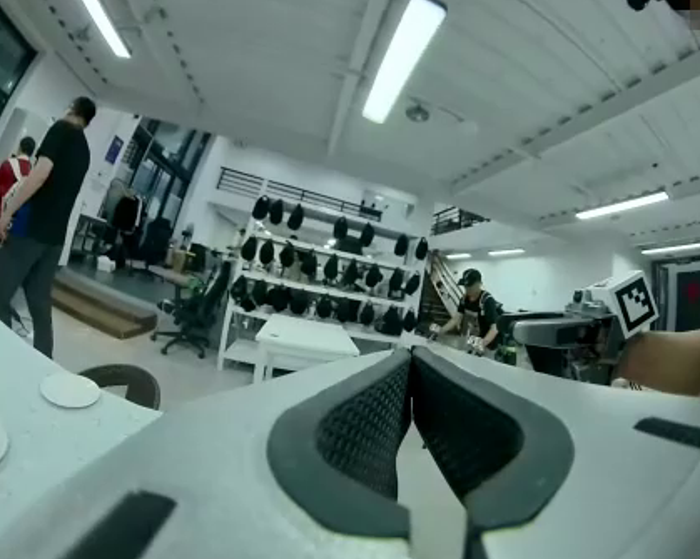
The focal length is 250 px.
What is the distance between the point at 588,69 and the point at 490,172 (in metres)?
1.773

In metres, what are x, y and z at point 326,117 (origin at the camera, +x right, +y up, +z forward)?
(-0.342, 1.861, 2.598)

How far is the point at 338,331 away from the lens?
2.129m

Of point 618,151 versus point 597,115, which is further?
point 618,151

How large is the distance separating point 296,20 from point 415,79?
1091 millimetres

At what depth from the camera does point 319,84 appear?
2.038m

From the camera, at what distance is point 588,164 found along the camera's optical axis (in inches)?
75.10

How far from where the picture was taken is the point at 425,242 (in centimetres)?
288.9

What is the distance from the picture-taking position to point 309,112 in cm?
257.9

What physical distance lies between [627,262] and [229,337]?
21.945 feet

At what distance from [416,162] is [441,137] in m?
0.755

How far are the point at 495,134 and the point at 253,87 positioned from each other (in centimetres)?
266.2

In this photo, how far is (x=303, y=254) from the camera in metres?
2.725

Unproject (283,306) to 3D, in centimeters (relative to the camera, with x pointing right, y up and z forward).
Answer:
(-68.6, -28.2, 268.2)

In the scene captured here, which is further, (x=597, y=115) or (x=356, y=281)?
(x=356, y=281)

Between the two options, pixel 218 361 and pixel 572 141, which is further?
pixel 218 361

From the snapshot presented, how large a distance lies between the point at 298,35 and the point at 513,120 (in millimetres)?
2120

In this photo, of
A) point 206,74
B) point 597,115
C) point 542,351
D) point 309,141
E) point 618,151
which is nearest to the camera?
point 542,351

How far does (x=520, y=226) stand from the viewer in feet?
12.525

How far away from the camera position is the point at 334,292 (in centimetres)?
277.6

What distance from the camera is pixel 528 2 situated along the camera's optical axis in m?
0.667

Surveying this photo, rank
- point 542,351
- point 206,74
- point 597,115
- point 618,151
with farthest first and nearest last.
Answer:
point 206,74 > point 618,151 > point 597,115 > point 542,351

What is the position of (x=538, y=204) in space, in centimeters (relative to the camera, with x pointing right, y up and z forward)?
(313.6, 116.1, 335.2)
